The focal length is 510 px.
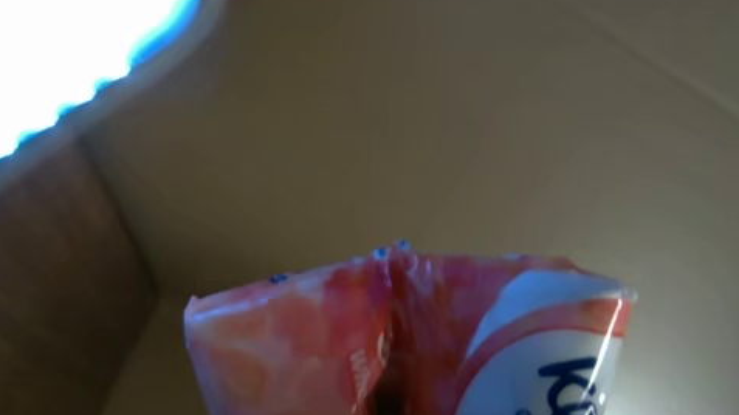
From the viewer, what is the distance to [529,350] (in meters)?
0.062

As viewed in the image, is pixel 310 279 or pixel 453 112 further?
pixel 453 112

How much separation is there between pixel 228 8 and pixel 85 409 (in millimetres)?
618

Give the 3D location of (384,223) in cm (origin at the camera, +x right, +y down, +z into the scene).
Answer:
(1.2, 1.2, 35.1)

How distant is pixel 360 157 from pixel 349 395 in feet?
0.767

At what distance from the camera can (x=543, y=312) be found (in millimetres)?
62

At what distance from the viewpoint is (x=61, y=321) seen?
427 mm

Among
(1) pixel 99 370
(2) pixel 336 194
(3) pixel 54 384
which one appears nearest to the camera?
(2) pixel 336 194

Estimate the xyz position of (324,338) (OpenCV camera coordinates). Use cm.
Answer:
(-0.6, 1.7, 6.6)

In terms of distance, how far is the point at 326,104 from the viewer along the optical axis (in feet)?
0.855

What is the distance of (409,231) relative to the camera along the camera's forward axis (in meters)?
0.349

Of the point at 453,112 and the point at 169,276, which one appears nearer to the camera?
the point at 453,112

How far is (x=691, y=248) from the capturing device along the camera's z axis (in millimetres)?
266

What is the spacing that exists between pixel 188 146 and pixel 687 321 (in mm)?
358

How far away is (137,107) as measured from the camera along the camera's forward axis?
1.021 feet

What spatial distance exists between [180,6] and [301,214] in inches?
7.28

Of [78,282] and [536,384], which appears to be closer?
[536,384]

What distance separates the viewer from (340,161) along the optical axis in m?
0.303

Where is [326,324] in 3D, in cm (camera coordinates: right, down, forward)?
(-0.6, 1.5, 6.6)

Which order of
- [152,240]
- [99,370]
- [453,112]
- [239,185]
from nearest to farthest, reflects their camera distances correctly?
1. [453,112]
2. [239,185]
3. [152,240]
4. [99,370]

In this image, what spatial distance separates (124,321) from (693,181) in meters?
0.647

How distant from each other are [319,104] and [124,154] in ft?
0.630

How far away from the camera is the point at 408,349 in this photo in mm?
70
